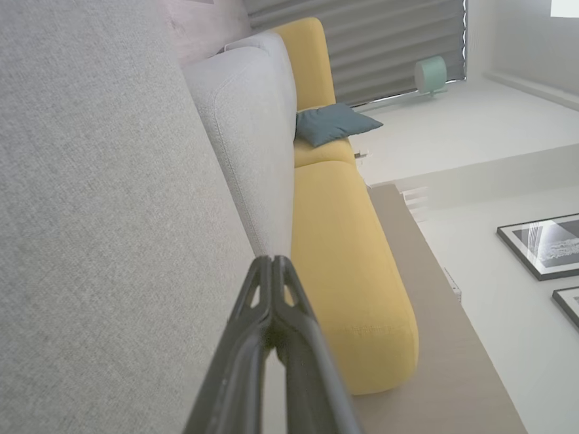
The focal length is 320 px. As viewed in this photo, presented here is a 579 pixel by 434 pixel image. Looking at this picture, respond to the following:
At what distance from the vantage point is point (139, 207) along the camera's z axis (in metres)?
0.224

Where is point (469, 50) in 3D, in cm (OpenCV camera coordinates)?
(181.3, -168.8, 339.0)

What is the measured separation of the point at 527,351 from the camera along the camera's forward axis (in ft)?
3.926

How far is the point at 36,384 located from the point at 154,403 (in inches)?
3.41

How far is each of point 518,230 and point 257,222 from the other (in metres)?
1.665

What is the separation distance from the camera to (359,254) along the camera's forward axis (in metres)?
1.024

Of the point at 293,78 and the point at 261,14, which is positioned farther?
the point at 261,14

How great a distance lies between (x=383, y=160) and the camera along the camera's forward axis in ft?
7.673

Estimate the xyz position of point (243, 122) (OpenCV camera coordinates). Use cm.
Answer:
(-9.7, -19.9, 68.5)

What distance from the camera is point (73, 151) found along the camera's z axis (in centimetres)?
17.6

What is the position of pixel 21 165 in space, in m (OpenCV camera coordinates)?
(-0.127, -0.025, 0.144)

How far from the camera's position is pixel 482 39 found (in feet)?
10.963

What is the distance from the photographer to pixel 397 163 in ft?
7.354

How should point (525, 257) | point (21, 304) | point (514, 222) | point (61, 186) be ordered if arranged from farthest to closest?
point (514, 222)
point (525, 257)
point (61, 186)
point (21, 304)

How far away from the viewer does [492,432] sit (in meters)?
0.779

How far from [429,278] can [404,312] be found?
52.0 cm

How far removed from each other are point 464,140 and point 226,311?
2.420 metres

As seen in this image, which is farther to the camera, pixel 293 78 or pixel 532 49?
pixel 532 49

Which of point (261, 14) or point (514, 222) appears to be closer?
point (514, 222)

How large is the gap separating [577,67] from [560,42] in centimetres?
27.0

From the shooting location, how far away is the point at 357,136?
2.863 m

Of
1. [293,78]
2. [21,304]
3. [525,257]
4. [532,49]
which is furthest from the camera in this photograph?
[532,49]

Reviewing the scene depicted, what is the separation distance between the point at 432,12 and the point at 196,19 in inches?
104.89
